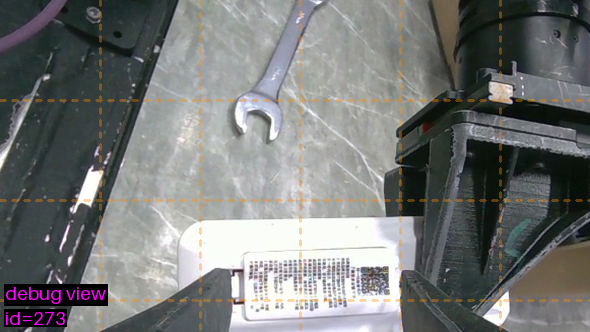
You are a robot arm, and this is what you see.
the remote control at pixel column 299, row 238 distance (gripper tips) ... 1.8 cm
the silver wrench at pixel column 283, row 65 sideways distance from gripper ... 4.3 cm left
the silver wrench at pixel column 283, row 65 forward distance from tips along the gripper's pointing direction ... 32.6 cm
